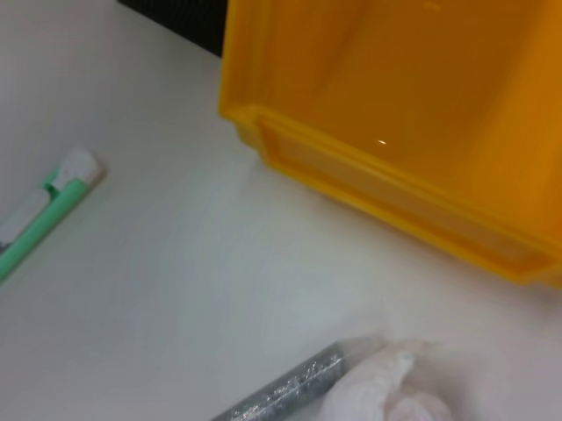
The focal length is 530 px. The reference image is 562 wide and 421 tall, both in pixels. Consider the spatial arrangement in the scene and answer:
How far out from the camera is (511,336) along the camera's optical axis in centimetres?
21.5

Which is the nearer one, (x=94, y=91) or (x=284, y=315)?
(x=284, y=315)

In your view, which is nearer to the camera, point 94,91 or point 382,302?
point 382,302

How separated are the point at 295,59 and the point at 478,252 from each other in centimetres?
10.2

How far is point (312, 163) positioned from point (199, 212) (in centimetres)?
6.5

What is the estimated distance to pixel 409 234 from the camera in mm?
231

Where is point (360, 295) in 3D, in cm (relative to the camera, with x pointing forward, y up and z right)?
(22.3, -3.5, 3.1)

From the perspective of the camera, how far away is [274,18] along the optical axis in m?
0.18

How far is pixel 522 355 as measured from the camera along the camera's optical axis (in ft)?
0.70

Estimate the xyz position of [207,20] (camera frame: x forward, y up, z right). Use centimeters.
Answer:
(24.1, 8.6, -3.6)

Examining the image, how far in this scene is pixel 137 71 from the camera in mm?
264

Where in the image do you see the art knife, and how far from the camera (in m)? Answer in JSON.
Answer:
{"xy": [43, 211], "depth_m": 0.234}

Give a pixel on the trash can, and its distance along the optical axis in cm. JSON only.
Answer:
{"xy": [394, 132], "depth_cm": 24.6}

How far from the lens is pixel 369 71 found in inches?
10.11

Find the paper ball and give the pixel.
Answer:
(378, 390)

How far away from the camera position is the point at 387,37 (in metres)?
0.26

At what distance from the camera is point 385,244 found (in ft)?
0.75

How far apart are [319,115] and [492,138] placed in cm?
7.9

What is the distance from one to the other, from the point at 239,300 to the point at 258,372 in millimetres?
30

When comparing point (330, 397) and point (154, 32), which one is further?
point (154, 32)
